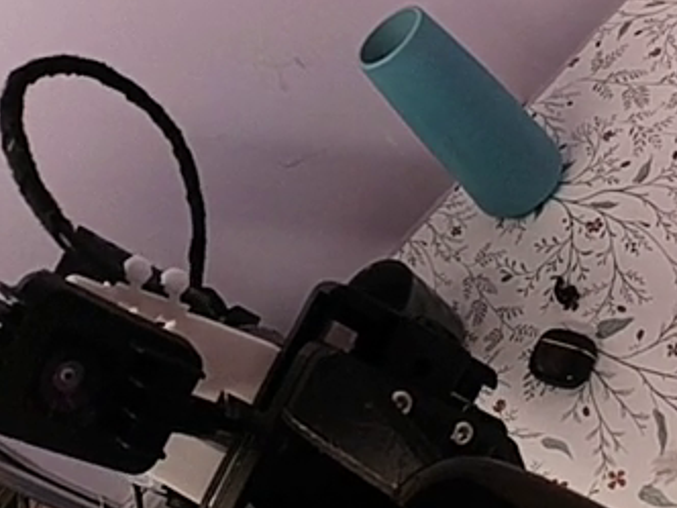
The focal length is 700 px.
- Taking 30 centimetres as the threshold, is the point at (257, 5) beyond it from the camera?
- Yes.
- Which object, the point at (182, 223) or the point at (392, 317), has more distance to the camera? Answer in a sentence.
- In this photo, of the point at (182, 223) and the point at (392, 317), the more distant one is the point at (182, 223).
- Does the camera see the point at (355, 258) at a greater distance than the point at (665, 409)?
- Yes.
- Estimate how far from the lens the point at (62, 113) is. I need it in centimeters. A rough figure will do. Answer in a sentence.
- Seen from the camera, the point at (62, 113) lies at a depth of 64 centimetres.
